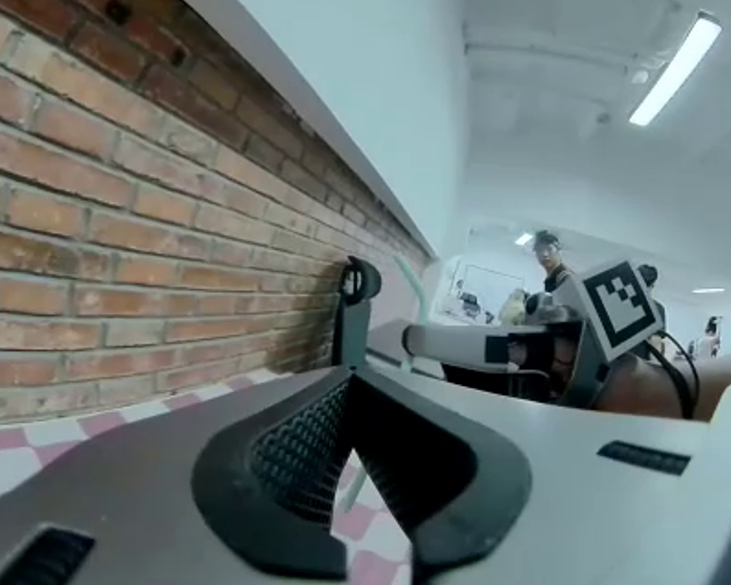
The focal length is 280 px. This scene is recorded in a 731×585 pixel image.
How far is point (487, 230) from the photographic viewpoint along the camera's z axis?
4.43m

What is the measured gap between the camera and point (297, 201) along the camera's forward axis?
2.308 ft

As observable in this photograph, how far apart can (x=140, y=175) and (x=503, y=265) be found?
16.278ft

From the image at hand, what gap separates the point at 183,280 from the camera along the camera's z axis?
47.3 cm

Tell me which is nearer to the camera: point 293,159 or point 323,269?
point 293,159

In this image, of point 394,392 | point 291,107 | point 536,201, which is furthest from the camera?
point 536,201

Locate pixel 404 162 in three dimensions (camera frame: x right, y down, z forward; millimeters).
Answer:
(153, -488, 968)

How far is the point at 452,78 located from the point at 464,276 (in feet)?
12.31

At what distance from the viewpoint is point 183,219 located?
425 mm

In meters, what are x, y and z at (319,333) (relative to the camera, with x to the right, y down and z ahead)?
(-0.181, 0.168, 1.113)

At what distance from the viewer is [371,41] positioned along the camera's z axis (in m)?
0.48

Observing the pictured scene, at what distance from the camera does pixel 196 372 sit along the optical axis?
580mm

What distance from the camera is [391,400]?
95 millimetres

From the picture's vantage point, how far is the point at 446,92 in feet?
4.21

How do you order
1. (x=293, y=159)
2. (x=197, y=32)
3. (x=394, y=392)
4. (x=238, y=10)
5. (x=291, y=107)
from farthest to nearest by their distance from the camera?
(x=293, y=159) → (x=291, y=107) → (x=197, y=32) → (x=238, y=10) → (x=394, y=392)

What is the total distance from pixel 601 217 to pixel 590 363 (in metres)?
3.44

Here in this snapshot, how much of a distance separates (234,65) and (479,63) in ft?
7.94

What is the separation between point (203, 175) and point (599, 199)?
359.4 cm

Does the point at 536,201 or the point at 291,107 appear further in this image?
the point at 536,201

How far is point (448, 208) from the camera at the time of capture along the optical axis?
241.5 cm

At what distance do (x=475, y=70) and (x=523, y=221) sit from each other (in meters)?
1.73

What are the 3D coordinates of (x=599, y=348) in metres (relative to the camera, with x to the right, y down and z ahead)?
(0.156, 0.045, 0.161)

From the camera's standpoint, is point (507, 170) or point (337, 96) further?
point (507, 170)
